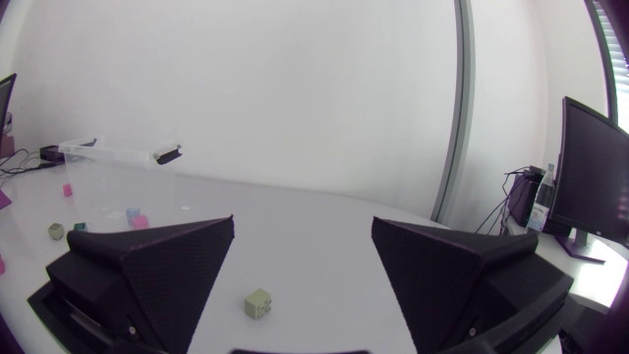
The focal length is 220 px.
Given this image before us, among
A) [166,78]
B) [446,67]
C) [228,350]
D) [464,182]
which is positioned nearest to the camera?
[228,350]

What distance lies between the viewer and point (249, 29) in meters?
0.676

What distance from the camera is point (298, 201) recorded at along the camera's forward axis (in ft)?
2.298

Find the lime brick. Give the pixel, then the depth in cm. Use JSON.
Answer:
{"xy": [257, 302], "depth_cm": 23.7}

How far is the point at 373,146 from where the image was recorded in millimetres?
813

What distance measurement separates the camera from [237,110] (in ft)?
2.433

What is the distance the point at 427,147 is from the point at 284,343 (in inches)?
34.37

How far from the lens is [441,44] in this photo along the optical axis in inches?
29.02

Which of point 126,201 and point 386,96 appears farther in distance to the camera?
point 386,96

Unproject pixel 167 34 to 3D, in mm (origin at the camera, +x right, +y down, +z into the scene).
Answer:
(-540, -512, 641)

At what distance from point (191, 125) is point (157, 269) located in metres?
0.807

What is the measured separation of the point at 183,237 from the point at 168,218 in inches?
18.29

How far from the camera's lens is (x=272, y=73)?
28.49 inches

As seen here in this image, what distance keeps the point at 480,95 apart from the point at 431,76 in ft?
1.074

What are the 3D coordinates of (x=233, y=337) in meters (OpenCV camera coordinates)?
(-0.087, 0.206, 0.199)

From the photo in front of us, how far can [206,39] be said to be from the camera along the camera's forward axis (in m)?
0.668

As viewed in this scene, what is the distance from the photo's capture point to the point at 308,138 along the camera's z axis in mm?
785

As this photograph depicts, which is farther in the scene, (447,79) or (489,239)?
(447,79)
